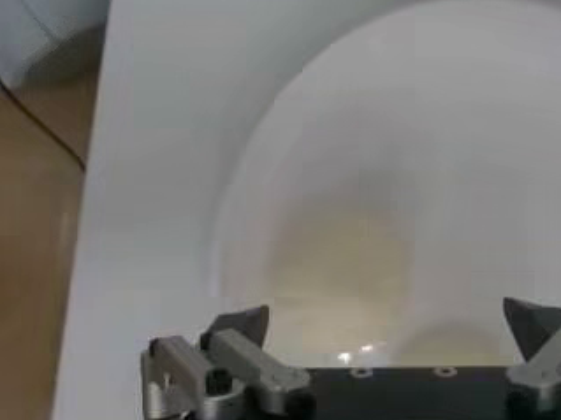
depth from camera for the spot at pixel <136, 183> About 33.4 centimeters
Which of the spot at pixel <69, 218> and the spot at pixel <405, 102> is at the front, depth-wise? The spot at pixel <405, 102>
Depth order question: does the spot at pixel <414, 208> come after the spot at pixel <305, 382> going away from the camera? Yes or no? Yes
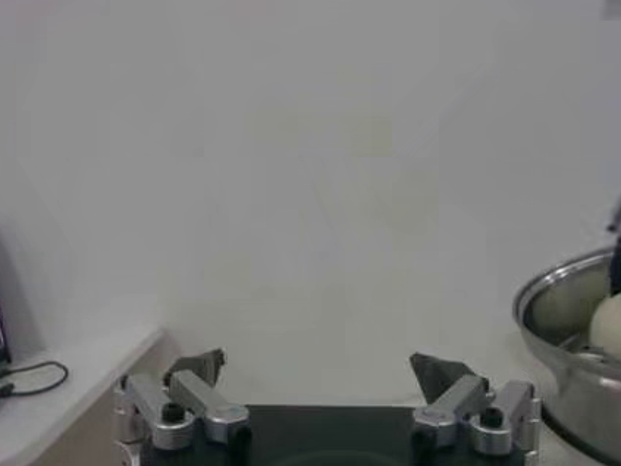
depth from camera for the spot at pixel <116, 81> About 72.8 centimeters
Which of the spot at pixel <347, 296> and the spot at pixel <604, 388> is at the front, depth-wise? The spot at pixel <604, 388>
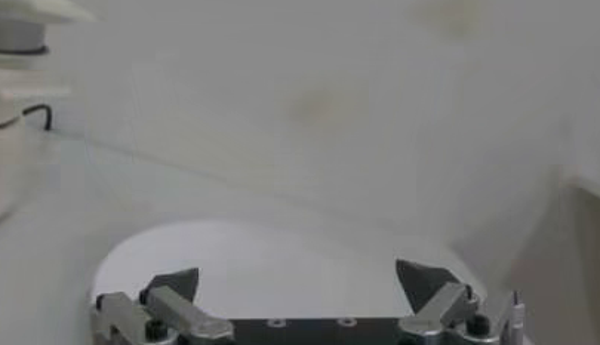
depth from camera for the spot at pixel <494, 271> About 76.4 centimeters
Which of the spot at pixel <5, 52> and the spot at pixel <348, 102> is at the front, depth-wise? The spot at pixel <5, 52>
